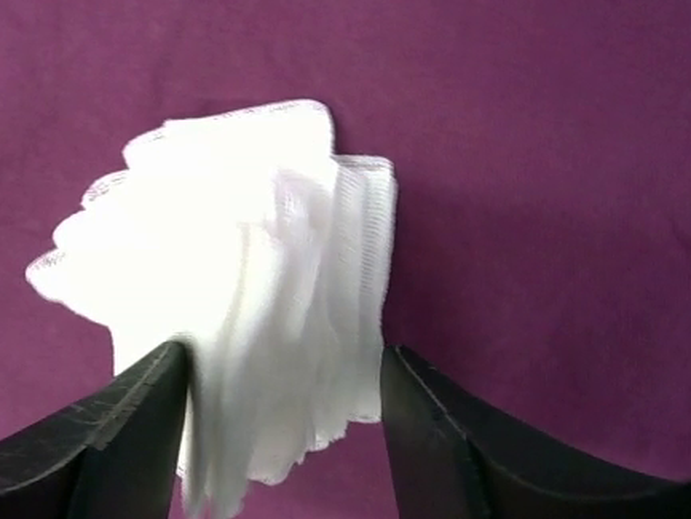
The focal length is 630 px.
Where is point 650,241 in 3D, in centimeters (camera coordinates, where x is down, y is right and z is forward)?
(-0.4, 6.3, 13.7)

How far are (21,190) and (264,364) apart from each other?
77mm

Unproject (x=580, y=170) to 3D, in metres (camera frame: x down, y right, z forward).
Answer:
(-0.018, 0.048, 0.134)

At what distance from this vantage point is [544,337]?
0.147 m

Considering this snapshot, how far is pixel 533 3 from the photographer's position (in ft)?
0.408

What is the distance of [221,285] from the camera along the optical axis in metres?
0.131

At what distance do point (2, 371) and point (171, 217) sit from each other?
81 mm

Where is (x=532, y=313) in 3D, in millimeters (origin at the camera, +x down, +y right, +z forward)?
(12, 42, 145)

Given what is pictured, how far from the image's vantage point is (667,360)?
0.145m

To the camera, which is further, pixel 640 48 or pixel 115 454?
pixel 640 48

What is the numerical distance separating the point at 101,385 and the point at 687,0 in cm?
16.1

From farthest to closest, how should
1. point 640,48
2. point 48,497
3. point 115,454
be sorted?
point 640,48 > point 115,454 > point 48,497

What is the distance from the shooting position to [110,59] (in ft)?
0.452

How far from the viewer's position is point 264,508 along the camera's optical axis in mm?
174

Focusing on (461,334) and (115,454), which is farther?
(461,334)

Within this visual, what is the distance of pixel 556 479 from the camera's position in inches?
2.70

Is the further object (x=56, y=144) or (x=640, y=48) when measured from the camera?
(x=56, y=144)

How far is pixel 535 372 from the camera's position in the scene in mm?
150

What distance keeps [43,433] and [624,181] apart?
0.386 feet

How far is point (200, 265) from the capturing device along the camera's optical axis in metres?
0.133

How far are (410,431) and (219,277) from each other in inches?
1.98

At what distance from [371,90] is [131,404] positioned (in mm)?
79

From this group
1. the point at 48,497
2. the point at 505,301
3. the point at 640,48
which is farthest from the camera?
the point at 505,301
